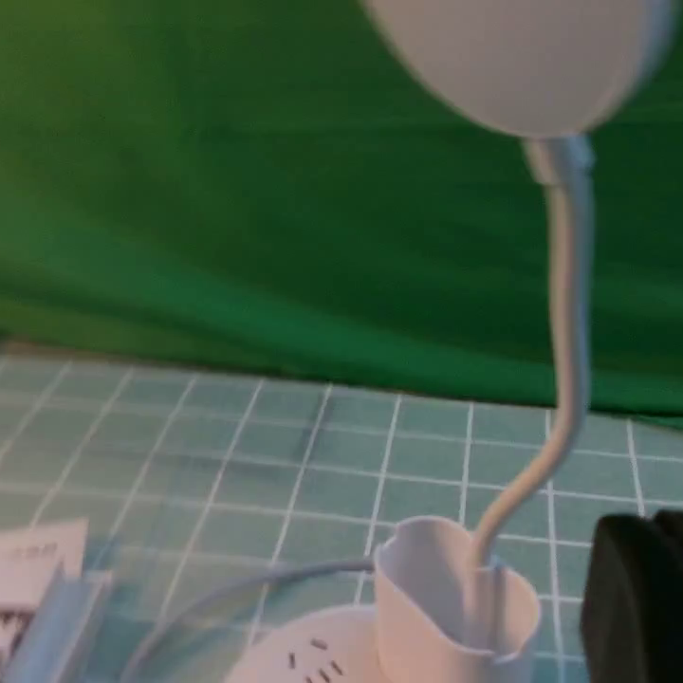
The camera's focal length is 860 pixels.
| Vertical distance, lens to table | 33.7 cm |
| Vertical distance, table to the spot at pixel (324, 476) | 0.0 cm |
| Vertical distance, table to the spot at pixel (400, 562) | 8.1 cm |
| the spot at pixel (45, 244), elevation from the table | 7.9 cm |
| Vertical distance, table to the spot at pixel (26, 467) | 0.0 cm |
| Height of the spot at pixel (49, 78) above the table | 19.1 cm |
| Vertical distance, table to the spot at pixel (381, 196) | 12.6 cm |
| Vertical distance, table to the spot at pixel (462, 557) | 8.5 cm |
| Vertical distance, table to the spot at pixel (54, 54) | 20.5 cm |
